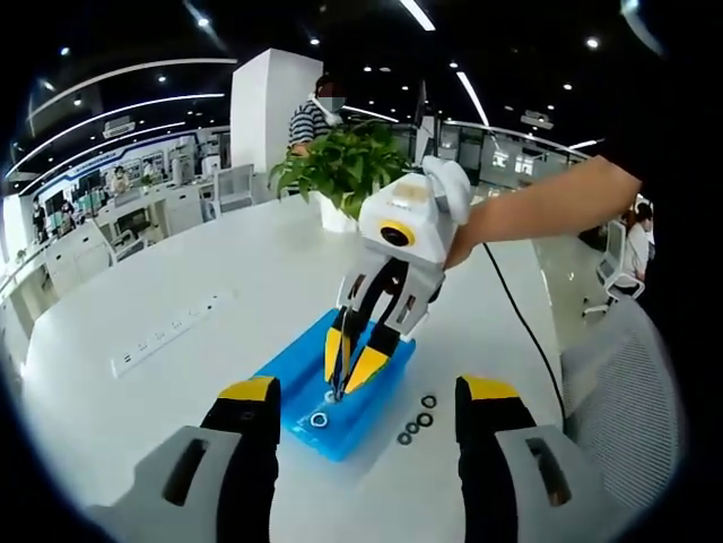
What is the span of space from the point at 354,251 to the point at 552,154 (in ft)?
19.871

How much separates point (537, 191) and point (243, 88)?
12.473 ft

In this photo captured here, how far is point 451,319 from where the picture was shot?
383mm

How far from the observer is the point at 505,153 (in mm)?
4473

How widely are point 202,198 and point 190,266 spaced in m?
2.134

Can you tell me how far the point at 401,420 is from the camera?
22.6 cm

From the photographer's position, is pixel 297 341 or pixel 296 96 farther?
pixel 296 96

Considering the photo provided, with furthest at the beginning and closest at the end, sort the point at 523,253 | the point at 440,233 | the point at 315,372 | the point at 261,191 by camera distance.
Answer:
the point at 261,191 > the point at 523,253 > the point at 315,372 > the point at 440,233

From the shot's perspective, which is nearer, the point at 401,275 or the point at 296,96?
the point at 401,275

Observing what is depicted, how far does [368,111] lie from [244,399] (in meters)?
6.055

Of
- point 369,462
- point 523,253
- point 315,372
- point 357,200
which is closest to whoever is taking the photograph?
point 369,462

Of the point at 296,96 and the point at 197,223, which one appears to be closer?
the point at 197,223

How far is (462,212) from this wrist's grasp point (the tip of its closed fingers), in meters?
0.127

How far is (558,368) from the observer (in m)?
0.264

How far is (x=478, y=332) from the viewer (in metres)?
0.352

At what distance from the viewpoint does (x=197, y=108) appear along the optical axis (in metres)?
3.199

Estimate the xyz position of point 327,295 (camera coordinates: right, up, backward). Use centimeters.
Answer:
(-7.0, -4.4, -43.3)

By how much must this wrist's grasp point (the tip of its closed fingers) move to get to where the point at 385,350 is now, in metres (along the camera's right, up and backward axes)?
(0.013, -0.005, -0.070)

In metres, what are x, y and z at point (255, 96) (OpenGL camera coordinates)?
(-1.445, 2.308, -2.268)

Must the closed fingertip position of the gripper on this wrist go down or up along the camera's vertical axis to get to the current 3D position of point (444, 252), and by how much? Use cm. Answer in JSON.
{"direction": "up", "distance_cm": 7.3}

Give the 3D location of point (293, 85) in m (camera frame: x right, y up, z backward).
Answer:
(-0.980, 2.529, -2.397)

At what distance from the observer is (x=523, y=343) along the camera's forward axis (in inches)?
12.68

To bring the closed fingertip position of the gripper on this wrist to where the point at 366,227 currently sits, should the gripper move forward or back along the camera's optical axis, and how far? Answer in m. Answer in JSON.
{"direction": "forward", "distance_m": 0.073}

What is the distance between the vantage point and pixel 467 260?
58.5 centimetres

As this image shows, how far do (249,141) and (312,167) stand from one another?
116.12 inches

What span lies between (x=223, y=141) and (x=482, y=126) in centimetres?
610.3

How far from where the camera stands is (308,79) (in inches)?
99.40
